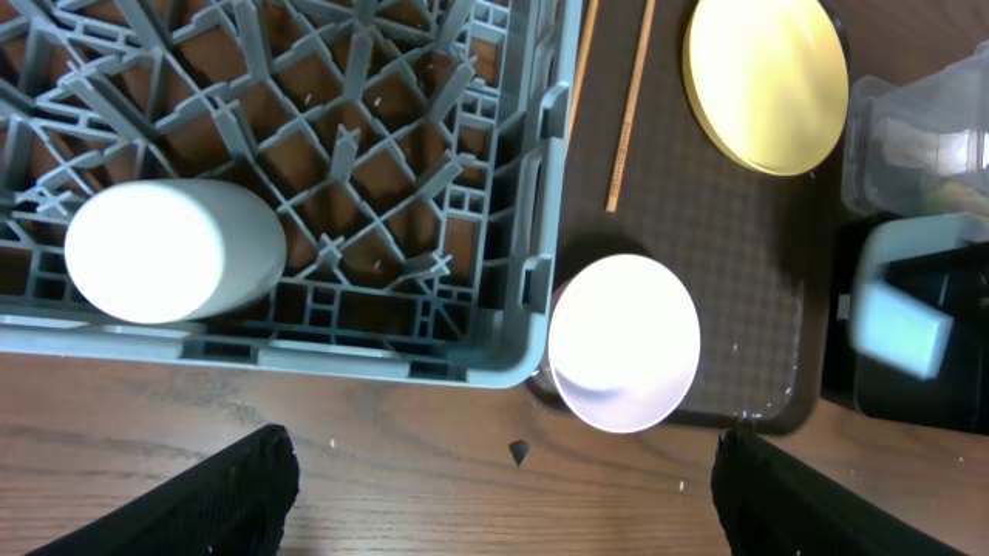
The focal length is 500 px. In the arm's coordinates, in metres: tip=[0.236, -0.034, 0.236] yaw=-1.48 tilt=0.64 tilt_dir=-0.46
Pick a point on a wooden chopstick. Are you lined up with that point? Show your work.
Wooden chopstick: pixel (615, 179)
Where the gripper would land if lowered vertically: (380, 371)
Gap right in the picture ≈ 0.190 m
Gap up in the picture ≈ 0.132 m
Picture right, in the arm's axes = (cos(yaw), sin(yaw)) = (cos(-1.48), sin(-1.48)) = (0.091, -0.996)
Picture up, in the arm's axes = (-sin(yaw), cos(yaw)) = (0.996, 0.091)
Move = gap right × picture right + gap up × picture up = 0.190 × (0.091, -0.996) + 0.132 × (0.996, 0.091) = (0.149, -0.177) m
New position = tip + move = (0.236, -0.034) + (0.149, -0.177) = (0.385, -0.211) m
Distance to move = √(0.149² + (-0.177)²) = 0.231 m
Lined up (within 0.02 m)? 0.231 ≥ 0.02, so no
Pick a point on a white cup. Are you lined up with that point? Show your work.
White cup: pixel (173, 240)
Where the gripper would land if lowered vertically: (380, 371)
Gap right in the picture ≈ -0.083 m
Gap up in the picture ≈ 0.055 m
Picture right, in the arm's axes = (cos(yaw), sin(yaw)) = (cos(-1.48), sin(-1.48)) = (0.091, -0.996)
Picture up, in the arm's axes = (-sin(yaw), cos(yaw)) = (0.996, 0.091)
Move = gap right × picture right + gap up × picture up = -0.083 × (0.091, -0.996) + 0.055 × (0.996, 0.091) = (0.047, 0.088) m
New position = tip + move = (0.236, -0.034) + (0.047, 0.088) = (0.283, 0.054) m
Distance to move = √(0.047² + 0.088²) = 0.100 m
Lined up (within 0.02 m)? 0.100 ≥ 0.02, so no
